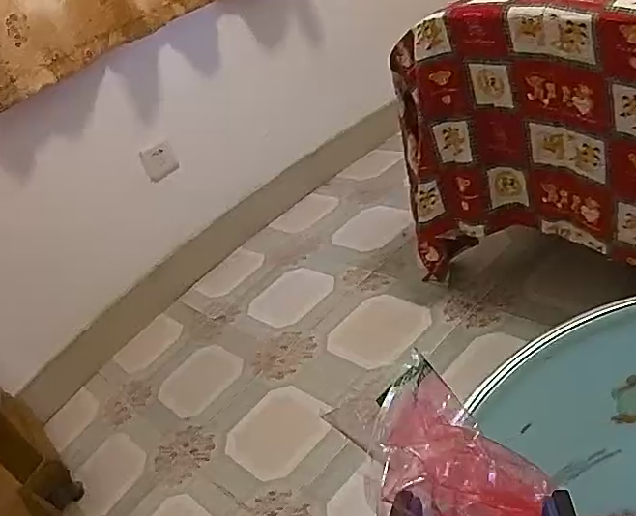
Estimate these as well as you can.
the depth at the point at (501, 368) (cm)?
about 23.0 cm

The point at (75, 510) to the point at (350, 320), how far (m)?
about 0.742 m

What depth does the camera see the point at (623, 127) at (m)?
about 0.745 m

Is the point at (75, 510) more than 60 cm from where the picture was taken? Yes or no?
yes

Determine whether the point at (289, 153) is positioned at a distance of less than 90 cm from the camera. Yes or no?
no

